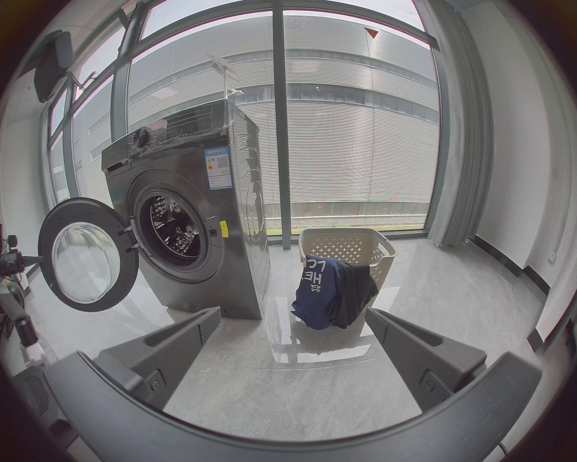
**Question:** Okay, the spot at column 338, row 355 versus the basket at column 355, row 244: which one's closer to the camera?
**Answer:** the spot at column 338, row 355

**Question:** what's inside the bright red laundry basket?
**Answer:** the basket isn't red, it's a beige or cream colour, and dark clothing is hanging over its front.

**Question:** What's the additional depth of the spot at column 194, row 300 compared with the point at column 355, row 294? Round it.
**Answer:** 4 inches

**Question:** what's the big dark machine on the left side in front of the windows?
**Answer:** it's a front-loading washing machine.

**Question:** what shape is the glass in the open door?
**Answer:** it's round.

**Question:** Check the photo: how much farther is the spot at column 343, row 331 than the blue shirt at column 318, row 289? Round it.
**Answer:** 3 inches

